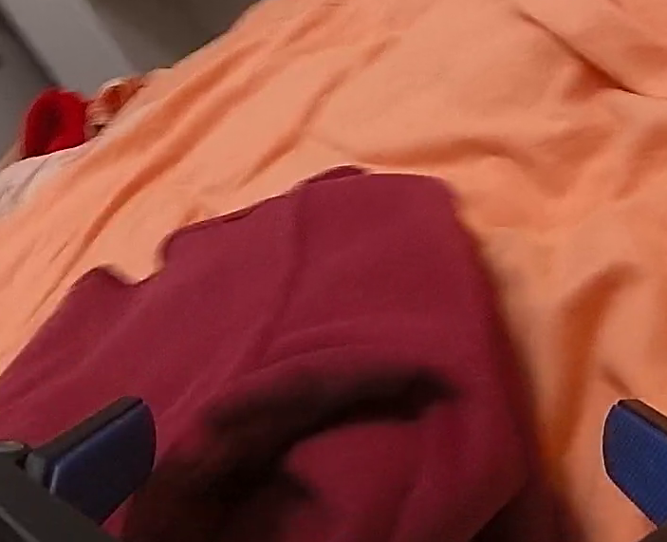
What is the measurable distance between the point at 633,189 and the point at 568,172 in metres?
0.049

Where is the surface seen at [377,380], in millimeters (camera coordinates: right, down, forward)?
(10, 25, 157)

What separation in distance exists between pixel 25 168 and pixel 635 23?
45.69 inches

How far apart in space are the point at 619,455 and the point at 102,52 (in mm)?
2203

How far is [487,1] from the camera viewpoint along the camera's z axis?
39.9 centimetres

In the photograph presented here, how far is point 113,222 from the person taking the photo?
21.64 inches

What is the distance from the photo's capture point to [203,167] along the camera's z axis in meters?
0.524

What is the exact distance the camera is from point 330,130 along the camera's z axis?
1.462ft

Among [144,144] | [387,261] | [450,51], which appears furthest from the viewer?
[144,144]

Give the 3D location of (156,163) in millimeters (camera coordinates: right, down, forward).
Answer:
(-150, -89, 575)

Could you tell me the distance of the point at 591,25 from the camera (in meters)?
0.292

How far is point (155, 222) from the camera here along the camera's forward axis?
0.499 m

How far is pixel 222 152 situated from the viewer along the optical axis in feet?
1.730

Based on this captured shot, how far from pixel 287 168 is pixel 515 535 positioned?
12.85 inches

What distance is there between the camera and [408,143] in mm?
367

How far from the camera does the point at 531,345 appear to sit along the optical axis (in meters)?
0.206

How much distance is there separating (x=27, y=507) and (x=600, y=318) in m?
0.172

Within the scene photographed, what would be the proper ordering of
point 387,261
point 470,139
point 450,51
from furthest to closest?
point 450,51
point 470,139
point 387,261

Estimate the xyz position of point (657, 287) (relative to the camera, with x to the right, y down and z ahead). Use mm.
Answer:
(96, 6, 195)

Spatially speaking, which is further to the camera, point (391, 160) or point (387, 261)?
point (391, 160)

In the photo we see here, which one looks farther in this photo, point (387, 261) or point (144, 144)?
point (144, 144)

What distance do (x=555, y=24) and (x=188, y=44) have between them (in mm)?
2208
